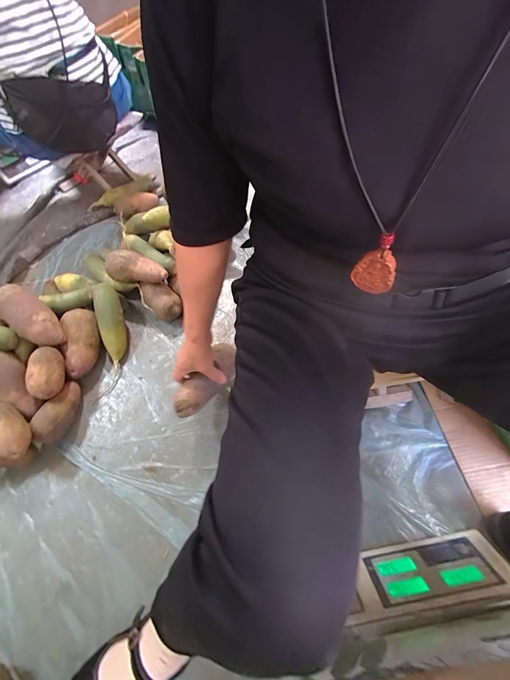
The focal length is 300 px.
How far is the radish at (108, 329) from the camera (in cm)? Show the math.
Edge pixels: (99, 283), (119, 364)
Real span ≈ 20.1 cm
Span in the image = √((119 - 99)² + (364 - 283)²) = 83 px
Depth = focal length × real span / span in the image = 300 × 20.1 / 83 = 72.7 cm
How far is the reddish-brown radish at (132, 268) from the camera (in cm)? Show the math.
Edge pixels: (105, 270), (167, 272)
Real span ≈ 15.5 cm
Span in the image = √((167 - 105)² + (272 - 270)²) = 62 px
Depth = focal length × real span / span in the image = 300 × 15.5 / 62 = 75.0 cm
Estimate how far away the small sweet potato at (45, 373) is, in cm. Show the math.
Edge pixels: (45, 346), (45, 401)
Real span ≈ 11.5 cm
Span in the image = 401 - 346 = 55 px
Depth = focal length × real span / span in the image = 300 × 11.5 / 55 = 62.7 cm
